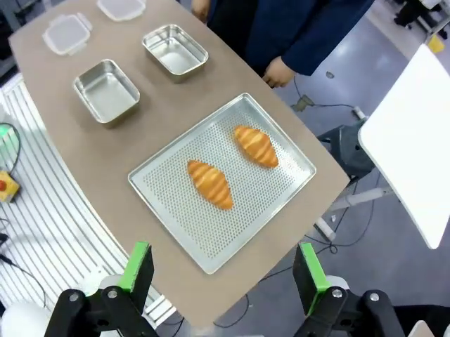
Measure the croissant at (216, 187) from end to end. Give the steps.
Real size ~ 14.3 cm
Edge pixels: (189, 161), (232, 203)
Size in the image = sqrt((232 - 189)**2 + (203 - 161)**2) = 60 px
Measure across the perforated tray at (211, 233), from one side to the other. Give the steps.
Real size ~ 30.5 cm
Edge pixels: (183, 134), (264, 224)
Size in the image = sqrt((264 - 183)**2 + (224 - 134)**2) = 121 px
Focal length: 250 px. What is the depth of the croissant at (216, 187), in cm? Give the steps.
Distance = focal length * real size / size in the image = 250 * 14.3 / 60 = 59.6 cm
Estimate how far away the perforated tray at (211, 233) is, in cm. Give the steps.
Distance = focal length * real size / size in the image = 250 * 30.5 / 121 = 63.0 cm
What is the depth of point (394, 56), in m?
2.38
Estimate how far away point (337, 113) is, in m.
1.90
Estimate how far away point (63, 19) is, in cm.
66.8
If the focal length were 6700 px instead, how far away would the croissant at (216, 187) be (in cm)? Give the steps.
Distance = focal length * real size / size in the image = 6700 * 14.3 / 60 = 1596.8 cm
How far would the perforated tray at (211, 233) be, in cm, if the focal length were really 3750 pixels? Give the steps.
Distance = focal length * real size / size in the image = 3750 * 30.5 / 121 = 945.2 cm
